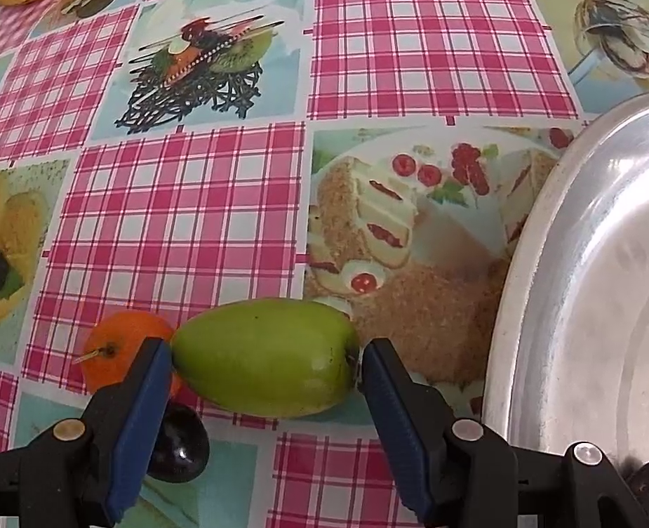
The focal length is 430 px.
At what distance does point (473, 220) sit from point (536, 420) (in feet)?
0.238

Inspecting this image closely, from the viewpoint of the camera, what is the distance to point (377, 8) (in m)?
0.193

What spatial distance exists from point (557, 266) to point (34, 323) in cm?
20.9

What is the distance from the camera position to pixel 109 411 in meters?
0.078

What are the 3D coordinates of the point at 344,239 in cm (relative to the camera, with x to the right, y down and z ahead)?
(0.7, -0.9, 15.5)

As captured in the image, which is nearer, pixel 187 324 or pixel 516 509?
pixel 516 509

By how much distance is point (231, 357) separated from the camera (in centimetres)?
11.0

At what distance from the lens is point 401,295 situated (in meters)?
0.144

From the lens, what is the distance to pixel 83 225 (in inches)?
6.92

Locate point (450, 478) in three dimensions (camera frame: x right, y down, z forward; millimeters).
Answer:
(25, 41, 72)

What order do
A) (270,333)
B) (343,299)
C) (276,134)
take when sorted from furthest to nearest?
(276,134) > (343,299) > (270,333)

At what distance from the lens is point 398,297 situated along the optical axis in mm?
144

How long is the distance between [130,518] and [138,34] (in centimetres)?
26.0

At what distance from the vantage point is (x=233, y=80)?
19.2 centimetres

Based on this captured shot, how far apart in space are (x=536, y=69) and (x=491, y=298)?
0.112 m

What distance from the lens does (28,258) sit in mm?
175

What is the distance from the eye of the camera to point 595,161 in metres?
0.118

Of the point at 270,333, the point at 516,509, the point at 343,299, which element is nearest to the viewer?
the point at 516,509

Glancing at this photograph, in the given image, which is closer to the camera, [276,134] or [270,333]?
[270,333]

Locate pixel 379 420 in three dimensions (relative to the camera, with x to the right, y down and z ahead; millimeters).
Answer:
(14, 38, 100)

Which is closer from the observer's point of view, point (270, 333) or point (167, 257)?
point (270, 333)

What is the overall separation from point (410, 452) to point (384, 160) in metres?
0.113

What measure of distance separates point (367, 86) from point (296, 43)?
0.159 ft
